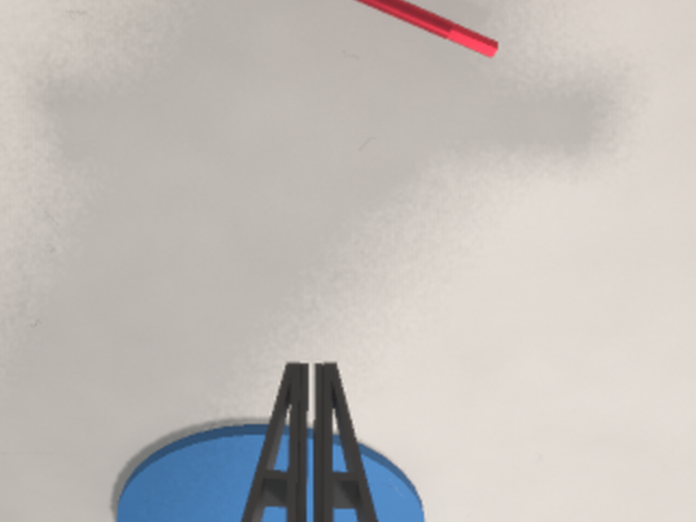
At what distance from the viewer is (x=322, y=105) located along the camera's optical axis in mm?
187

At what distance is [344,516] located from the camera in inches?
10.87

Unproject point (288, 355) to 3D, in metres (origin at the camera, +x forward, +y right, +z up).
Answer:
(0.235, -0.016, -0.025)

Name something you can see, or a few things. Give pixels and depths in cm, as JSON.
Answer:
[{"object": "coaster", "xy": [205, 505], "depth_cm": 27.1}]

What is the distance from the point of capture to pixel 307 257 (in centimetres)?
21.4

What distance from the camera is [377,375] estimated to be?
9.49 inches

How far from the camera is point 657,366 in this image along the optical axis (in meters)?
0.241

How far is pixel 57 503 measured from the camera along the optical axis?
276 mm

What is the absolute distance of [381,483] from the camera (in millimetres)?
266

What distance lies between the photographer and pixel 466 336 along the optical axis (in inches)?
9.14
